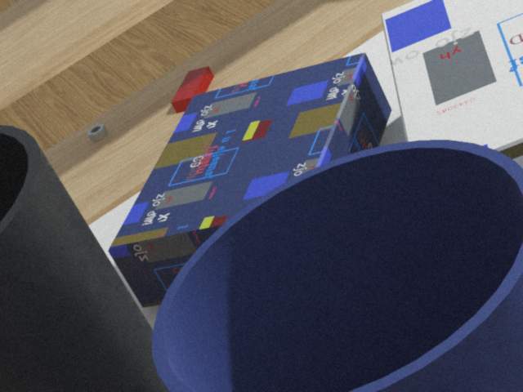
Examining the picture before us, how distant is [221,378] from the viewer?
1.073 feet

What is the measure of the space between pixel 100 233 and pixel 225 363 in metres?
0.202

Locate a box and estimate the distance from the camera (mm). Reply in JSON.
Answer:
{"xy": [243, 160], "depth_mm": 464}

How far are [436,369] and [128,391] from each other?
90 millimetres

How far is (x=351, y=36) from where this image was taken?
152.1 centimetres

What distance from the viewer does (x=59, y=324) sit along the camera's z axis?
30.6 centimetres

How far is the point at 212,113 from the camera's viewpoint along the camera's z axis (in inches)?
19.79

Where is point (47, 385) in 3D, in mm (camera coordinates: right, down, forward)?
(-46, 41, 304)

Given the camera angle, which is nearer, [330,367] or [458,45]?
[330,367]

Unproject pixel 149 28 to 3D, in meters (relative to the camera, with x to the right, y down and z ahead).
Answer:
(-0.224, -0.334, 2.802)

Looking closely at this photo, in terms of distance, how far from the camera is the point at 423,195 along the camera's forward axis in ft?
1.088

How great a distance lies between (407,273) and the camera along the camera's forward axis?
34.8 centimetres

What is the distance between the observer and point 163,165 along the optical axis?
1.595 feet

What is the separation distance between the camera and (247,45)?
1.622 metres

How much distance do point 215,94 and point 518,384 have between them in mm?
263

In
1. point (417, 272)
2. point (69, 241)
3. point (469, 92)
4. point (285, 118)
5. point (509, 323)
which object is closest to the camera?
point (509, 323)

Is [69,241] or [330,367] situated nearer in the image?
[69,241]
